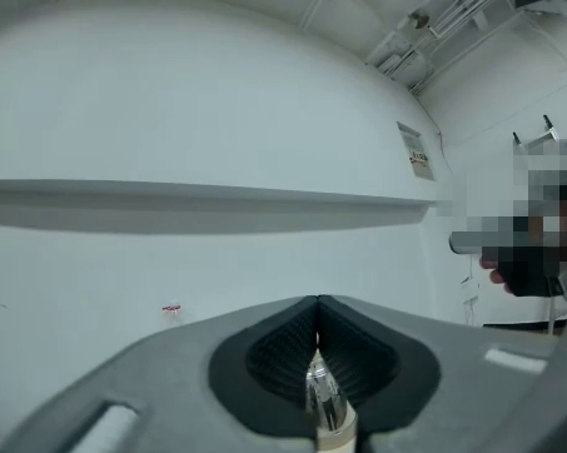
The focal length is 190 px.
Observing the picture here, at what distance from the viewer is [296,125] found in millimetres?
869

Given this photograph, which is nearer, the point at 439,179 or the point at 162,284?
the point at 162,284

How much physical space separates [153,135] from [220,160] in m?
0.281

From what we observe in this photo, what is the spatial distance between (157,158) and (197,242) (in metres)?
0.349

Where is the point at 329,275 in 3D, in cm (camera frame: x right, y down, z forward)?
(23.0, 25.6, 93.3)

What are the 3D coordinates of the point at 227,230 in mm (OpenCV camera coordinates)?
(-239, 20, 808)

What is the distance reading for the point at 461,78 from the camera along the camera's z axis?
4.042ft

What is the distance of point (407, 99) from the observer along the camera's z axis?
1.638 metres

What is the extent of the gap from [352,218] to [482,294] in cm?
184.5

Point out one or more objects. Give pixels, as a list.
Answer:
- kettle (321,394)

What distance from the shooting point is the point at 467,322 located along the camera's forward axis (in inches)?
46.75

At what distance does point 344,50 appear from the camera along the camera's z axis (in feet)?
4.459

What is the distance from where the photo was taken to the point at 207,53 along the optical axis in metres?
0.774

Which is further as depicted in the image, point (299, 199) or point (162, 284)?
point (299, 199)

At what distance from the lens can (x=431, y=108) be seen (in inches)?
66.93

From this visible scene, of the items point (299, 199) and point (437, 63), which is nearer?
point (299, 199)

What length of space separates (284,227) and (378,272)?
0.653 m

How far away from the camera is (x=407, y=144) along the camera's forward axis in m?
1.364
